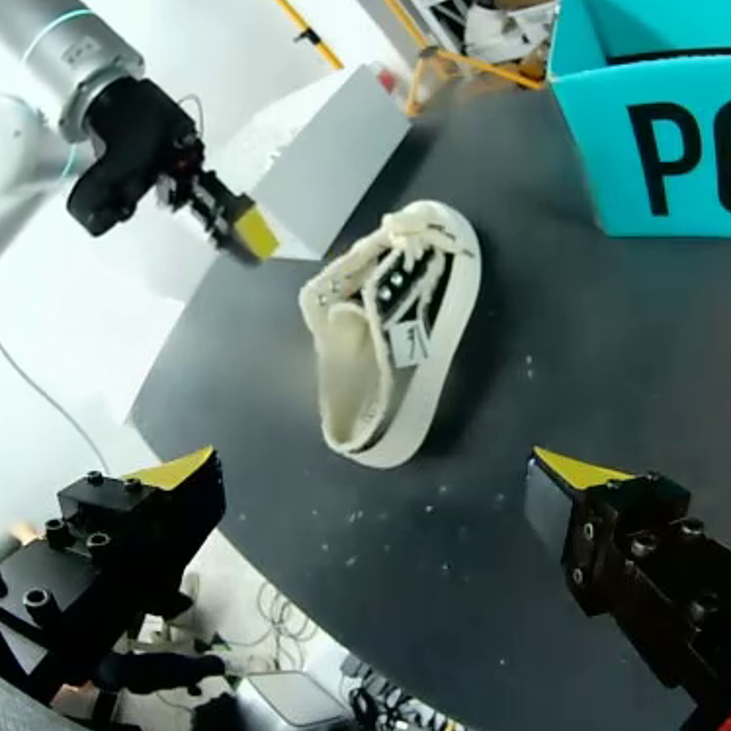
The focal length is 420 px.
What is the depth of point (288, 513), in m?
0.35
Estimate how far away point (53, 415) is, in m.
1.24
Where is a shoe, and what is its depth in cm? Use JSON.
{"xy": [386, 341], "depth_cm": 30.4}
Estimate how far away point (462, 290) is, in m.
0.35
